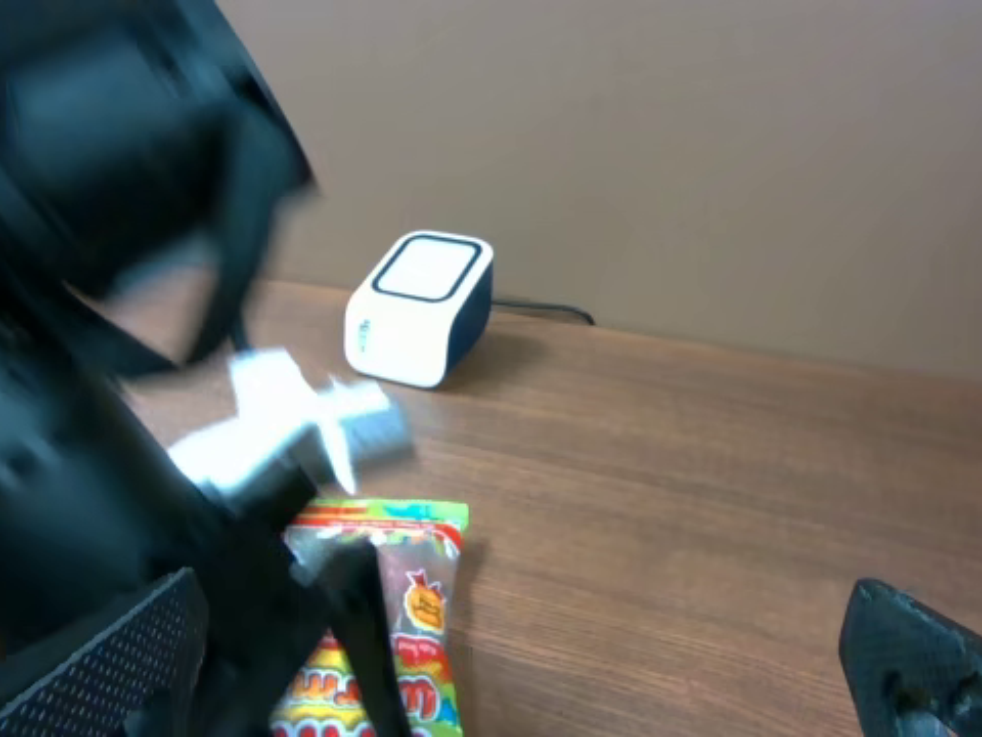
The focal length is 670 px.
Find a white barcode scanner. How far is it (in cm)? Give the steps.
Position in the image: (418, 306)
Edge pixels: (354, 293), (486, 320)
Size in pixels = sqrt((486 - 354)**2 + (320 - 293)**2) = 135 px
Physical size ~ 10.8 cm
Depth = focal length * physical size / size in pixels = 670 * 10.8 / 135 = 53.6 cm
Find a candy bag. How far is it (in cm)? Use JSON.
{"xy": [414, 529], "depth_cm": 32.4}
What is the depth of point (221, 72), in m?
0.134
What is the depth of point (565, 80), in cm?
54.3
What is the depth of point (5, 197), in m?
0.121
